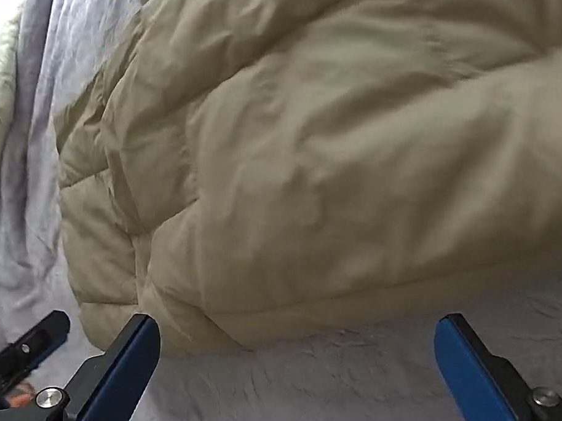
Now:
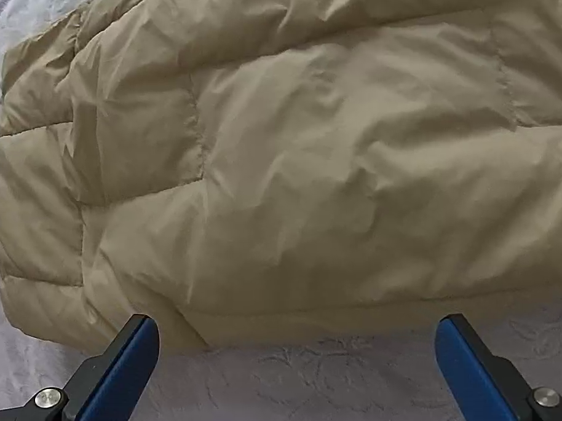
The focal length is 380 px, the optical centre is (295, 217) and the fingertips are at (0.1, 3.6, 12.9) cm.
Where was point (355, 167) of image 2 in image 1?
[295, 165]
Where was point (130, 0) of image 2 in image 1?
[128, 56]
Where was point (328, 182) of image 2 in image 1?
[275, 183]
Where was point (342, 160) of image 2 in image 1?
[284, 160]
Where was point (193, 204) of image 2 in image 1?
[193, 221]
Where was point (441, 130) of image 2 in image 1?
[370, 109]
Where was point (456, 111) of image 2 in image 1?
[381, 85]
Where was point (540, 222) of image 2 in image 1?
[487, 184]
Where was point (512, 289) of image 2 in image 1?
[488, 264]
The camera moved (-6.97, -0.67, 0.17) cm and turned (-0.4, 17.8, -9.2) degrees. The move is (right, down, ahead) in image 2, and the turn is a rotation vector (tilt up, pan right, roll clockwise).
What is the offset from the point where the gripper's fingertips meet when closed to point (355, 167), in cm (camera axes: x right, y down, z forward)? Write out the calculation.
In image 1: (295, 165)
Lens distortion: small
Corrected for the turn = (295, 165) rotated by (0.4, -17.8, 9.2) degrees = (183, 151)
Disparity in x = 183 - 355 = -172 px
Pixels from centre = 183 - 295 = -112 px
Depth = (focal length × move right - pixels from centre × move ahead) / disparity = (380 × (-6.97) - (-112) × 0.17) / (-172) = (-2648.6 - (-19.04)) / (-172) = -2629.56 / (-172) = 15.3 cm
Right of the camera = (x - centre x) × depth / focal length = (355 - 295) × 15.3 / 380 = 2.4 cm
Down from the camera = (y - centre y) × depth / focal length = (167 - 217) × 15.3 / 380 = -2.0 cm
From the fingertips = (right, down, depth) - fingertips = (2.4, -2.0, 15.3) - (0.1, 3.6, 12.9) = (2.3, -5.6, 2.4) cm
Is that point where the fingertips would close? no
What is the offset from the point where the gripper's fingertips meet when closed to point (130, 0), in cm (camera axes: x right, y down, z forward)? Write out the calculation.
In image 1: (128, 56)
Lens distortion: significant, but it mostly cancels in the depth
Corrected for the turn = (128, 56) rotated by (0.4, -17.8, 9.2) degrees = (-4, -22)
Disparity in x = -4 - 130 = -134 px
Pixels from centre = -4 - 295 = -299 px
Depth = (focal length × move right - pixels from centre × move ahead) / disparity = (380 × (-6.97) - (-299) × 0.17) / (-134) = (-2648.6 - (-50.83)) / (-134) = -2597.77 / (-134) = 19.4 cm
Right of the camera ≈ -10.4 cm
Down from the camera ≈ -13.7 cm
From the fingertips = (right, down, depth) - fingertips = (-10.4, -13.7, 19.4) - (0.1, 3.6, 12.9) = (-10.5, -17.3, 6.5) cm
Is that point where the fingertips would close? no
